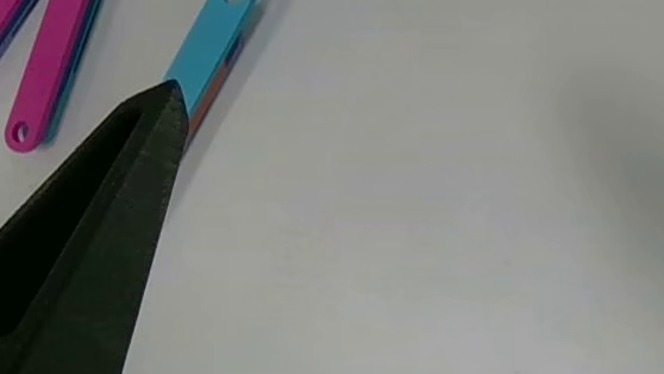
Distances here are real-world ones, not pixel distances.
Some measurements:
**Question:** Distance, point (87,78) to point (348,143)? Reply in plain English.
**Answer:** Looks like 136 mm.

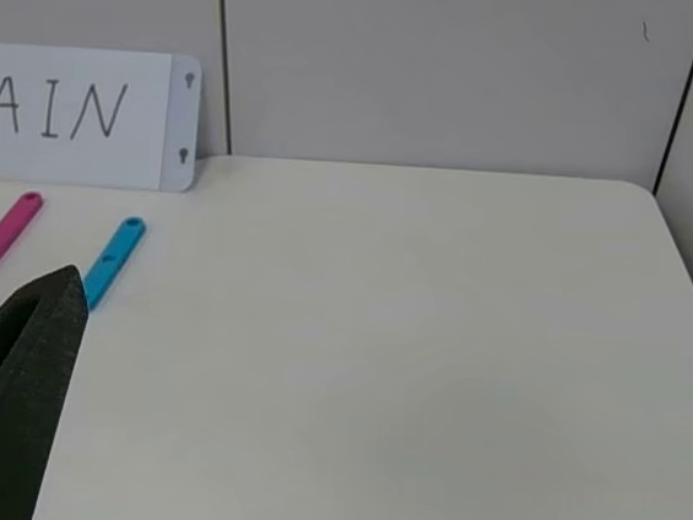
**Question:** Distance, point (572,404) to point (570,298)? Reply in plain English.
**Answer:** Looks like 113 mm.

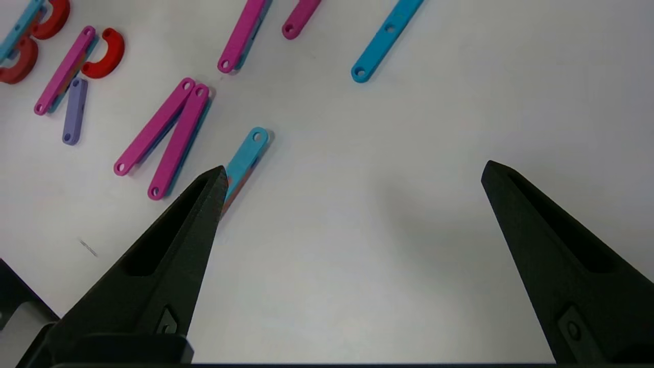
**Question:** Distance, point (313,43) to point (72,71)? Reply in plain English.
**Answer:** Looks like 317 mm.

